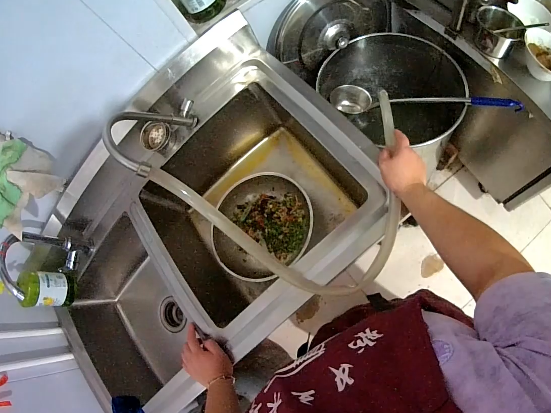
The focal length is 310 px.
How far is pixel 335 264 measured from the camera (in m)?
0.54

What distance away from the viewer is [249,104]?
77.3cm

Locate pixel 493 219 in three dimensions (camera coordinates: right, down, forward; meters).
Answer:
(1.019, 0.031, 1.214)

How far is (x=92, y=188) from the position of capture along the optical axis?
2.600 ft

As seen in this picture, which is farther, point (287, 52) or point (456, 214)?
point (287, 52)

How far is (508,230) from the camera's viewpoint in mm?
1183

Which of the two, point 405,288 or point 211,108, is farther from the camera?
point 405,288

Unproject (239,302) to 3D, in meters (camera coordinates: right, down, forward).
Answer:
(-0.108, 0.265, 0.848)

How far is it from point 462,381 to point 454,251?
0.763 ft

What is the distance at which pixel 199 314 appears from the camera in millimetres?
606

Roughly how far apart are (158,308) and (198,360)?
45.9cm

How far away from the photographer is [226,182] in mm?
913

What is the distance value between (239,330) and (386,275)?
91.0 cm

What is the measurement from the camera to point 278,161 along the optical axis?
90.0 centimetres

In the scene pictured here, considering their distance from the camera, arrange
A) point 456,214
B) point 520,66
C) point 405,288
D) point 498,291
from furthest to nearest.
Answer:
point 405,288
point 520,66
point 456,214
point 498,291

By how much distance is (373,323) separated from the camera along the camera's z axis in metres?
0.28

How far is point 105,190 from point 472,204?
1498 mm

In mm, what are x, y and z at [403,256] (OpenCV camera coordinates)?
(547, 212, 1246)

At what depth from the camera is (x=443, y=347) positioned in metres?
0.20

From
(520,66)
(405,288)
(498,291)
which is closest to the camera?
(498,291)

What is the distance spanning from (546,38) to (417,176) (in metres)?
0.65

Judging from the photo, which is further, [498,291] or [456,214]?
[456,214]

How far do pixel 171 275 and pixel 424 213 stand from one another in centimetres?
52.4
